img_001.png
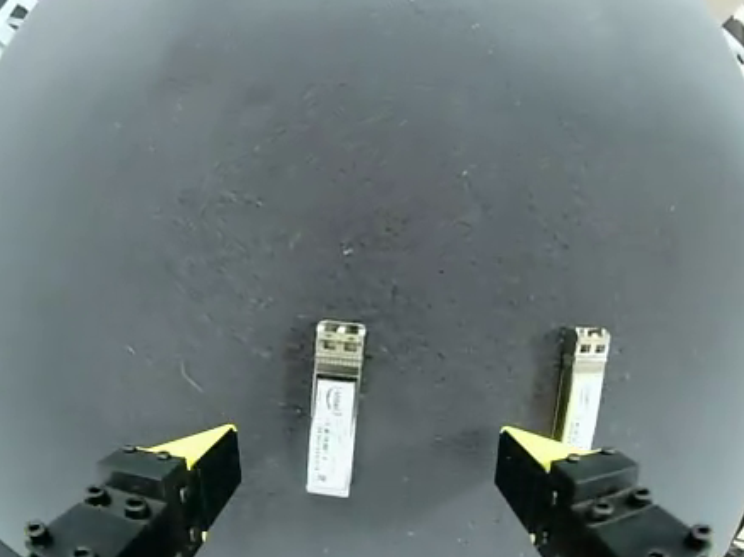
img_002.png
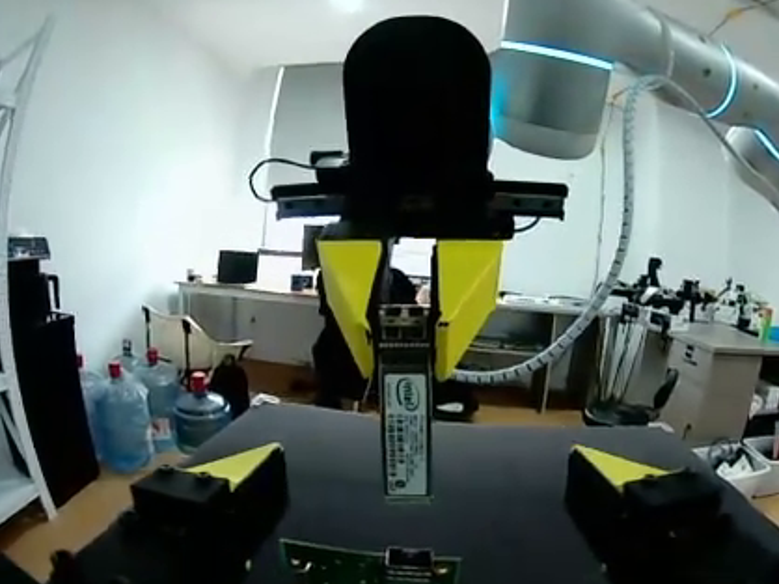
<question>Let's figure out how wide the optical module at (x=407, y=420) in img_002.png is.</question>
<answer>Roughly 1.4 cm.</answer>
